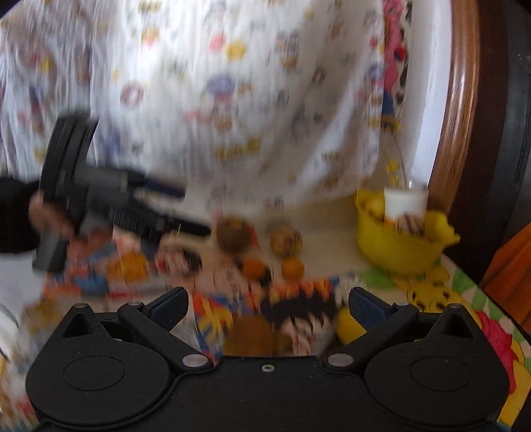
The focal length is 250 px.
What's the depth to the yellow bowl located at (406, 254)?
35.6 centimetres.

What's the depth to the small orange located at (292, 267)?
36.5 centimetres.

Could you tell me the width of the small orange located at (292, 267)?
3.5 centimetres.

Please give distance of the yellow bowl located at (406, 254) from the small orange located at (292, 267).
18.8 centimetres.

